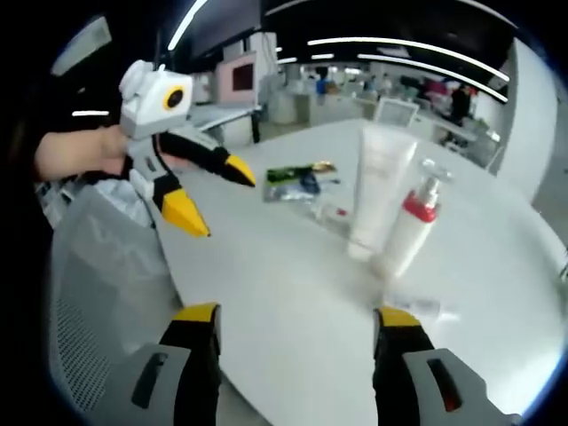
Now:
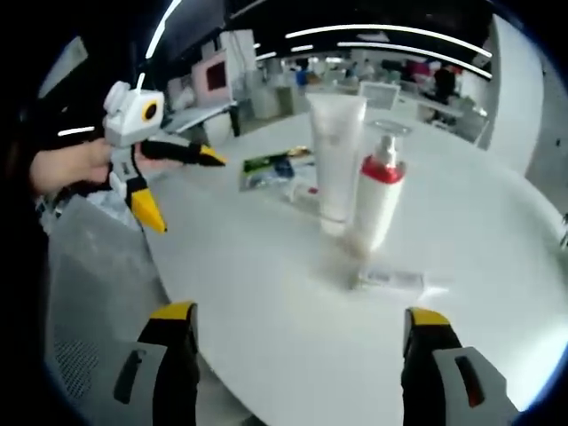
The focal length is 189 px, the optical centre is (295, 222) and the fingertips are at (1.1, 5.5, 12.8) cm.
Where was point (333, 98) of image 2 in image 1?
[384, 133]
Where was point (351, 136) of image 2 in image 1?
[397, 172]
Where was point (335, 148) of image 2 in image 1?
[381, 182]
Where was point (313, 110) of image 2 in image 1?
[364, 141]
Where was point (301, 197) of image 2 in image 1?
[329, 217]
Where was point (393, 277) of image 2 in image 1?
[413, 304]
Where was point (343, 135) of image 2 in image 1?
[390, 170]
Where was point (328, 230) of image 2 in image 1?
[354, 253]
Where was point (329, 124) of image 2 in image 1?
[379, 159]
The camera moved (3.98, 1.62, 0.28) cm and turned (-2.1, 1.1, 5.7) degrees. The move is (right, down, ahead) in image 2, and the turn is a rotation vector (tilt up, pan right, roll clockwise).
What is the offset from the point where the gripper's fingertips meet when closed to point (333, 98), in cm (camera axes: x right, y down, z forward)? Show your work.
Match in image 1: (384, 133)
Lens distortion: too large to triangulate
Estimated depth ≈ 14.7 cm
Right of the camera ≈ 3.5 cm
Down from the camera ≈ -11.7 cm
From the fingertips = (right, down, depth) − fingertips = (3.5, -11.7, 14.7) − (1.1, 5.5, 12.8) = (2.4, -17.2, 1.9) cm
Would closing now pinch that exact spot? no
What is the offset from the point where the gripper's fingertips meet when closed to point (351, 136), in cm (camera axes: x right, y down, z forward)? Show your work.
Match in image 1: (397, 172)
Lens distortion: too large to triangulate
Estimated depth ≈ 16.2 cm
Right of the camera ≈ 5.4 cm
Down from the camera ≈ -8.2 cm
From the fingertips = (right, down, depth) − fingertips = (5.4, -8.2, 16.2) − (1.1, 5.5, 12.8) = (4.3, -13.7, 3.4) cm
Would closing now pinch that exact spot? no
